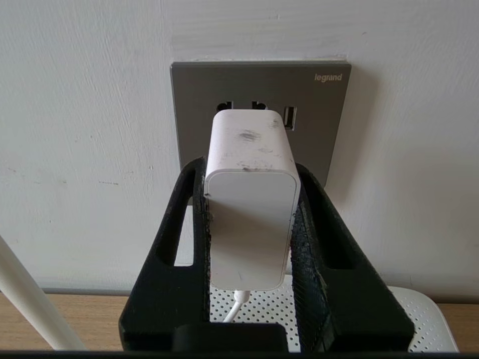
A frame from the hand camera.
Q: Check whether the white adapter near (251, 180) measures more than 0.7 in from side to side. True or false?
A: true
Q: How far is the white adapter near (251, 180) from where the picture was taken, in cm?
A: 9.9 cm
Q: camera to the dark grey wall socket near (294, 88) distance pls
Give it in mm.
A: 153 mm
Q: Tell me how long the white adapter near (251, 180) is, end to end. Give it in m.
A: 0.072 m
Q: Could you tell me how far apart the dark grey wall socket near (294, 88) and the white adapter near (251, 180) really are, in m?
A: 0.074 m
